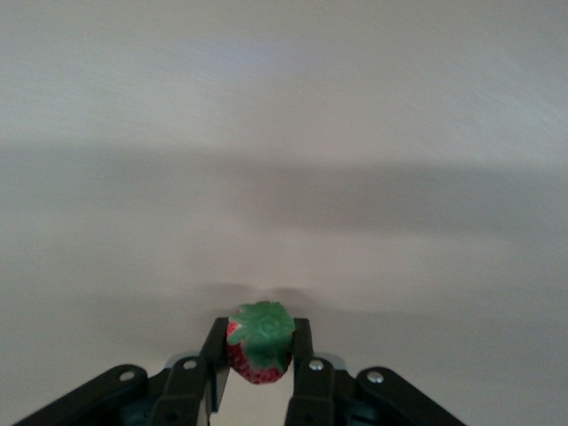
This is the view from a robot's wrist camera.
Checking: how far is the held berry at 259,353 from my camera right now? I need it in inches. Approximately 5.4 in.
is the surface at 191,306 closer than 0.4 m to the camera Yes.
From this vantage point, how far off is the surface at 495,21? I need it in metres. Approximately 0.138 m.
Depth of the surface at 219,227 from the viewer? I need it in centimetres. Approximately 16.0 cm.
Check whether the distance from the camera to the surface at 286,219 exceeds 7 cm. Yes.
